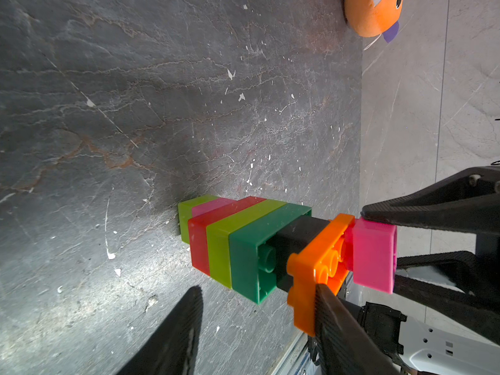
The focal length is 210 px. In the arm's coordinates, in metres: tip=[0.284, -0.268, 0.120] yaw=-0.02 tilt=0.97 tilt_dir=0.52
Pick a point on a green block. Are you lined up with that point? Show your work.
Green block: at (250, 244)
Where the gripper would land if it went straight down: (149, 248)
Gap right in the picture ≈ 0.006 m
Gap up in the picture ≈ 0.020 m
Picture right, in the arm's axes = (cos(yaw), sin(yaw)) = (cos(-0.02), sin(-0.02)) = (1.000, -0.020)
Picture up, in the arm's axes = (-sin(yaw), cos(yaw)) = (0.020, 1.000)
Move = gap right × picture right + gap up × picture up = 0.006 × (1.000, -0.020) + 0.020 × (0.020, 1.000) = (0.006, 0.020) m
Goal = tip + move = (0.284, -0.268) + (0.006, 0.020) = (0.290, -0.248) m
Length of the move = √(0.006² + 0.020²) = 0.021 m
Lined up (within 0.02 m)? 0.021 ≥ 0.02, so no
